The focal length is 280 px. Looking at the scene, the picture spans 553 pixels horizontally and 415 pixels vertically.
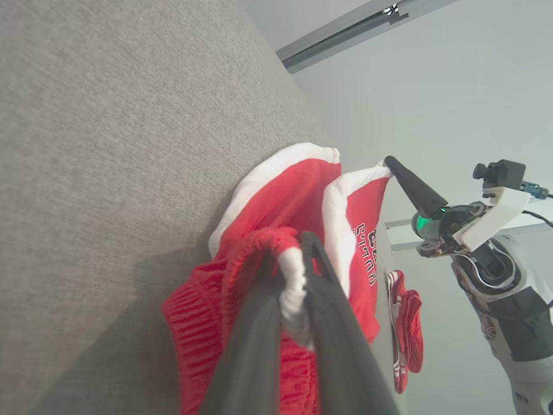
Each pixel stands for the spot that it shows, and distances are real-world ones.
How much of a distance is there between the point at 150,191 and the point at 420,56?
68.2 centimetres

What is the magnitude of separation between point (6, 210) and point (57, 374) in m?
0.054

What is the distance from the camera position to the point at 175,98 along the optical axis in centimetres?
16.6

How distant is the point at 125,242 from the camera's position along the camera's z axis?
119mm

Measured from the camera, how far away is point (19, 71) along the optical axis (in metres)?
0.100

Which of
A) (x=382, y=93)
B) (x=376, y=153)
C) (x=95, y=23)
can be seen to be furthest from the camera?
(x=376, y=153)

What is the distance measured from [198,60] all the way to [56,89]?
0.340ft

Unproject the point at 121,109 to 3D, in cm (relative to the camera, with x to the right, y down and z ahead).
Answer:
(-6.9, -4.4, 13.3)

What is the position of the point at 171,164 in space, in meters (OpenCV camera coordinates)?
(-0.053, -0.022, 0.151)

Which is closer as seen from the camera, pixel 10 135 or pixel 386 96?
pixel 10 135

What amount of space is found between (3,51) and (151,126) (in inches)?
2.26

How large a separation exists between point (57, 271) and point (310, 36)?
618 mm

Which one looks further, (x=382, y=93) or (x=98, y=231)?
(x=382, y=93)

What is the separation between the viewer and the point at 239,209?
17.6 centimetres

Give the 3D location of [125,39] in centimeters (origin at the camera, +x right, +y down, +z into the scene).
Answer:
(-7.3, -8.2, 14.5)

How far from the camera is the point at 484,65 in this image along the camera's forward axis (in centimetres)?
61.4

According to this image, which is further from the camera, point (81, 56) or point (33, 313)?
point (81, 56)

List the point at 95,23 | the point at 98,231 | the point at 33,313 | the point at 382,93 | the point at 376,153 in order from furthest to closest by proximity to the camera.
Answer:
the point at 376,153 > the point at 382,93 > the point at 95,23 > the point at 98,231 > the point at 33,313

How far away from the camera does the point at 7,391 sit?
0.078 metres

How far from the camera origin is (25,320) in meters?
0.086

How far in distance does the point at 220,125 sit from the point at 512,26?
0.694 m

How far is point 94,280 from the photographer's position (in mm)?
106

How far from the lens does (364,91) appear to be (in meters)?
0.693
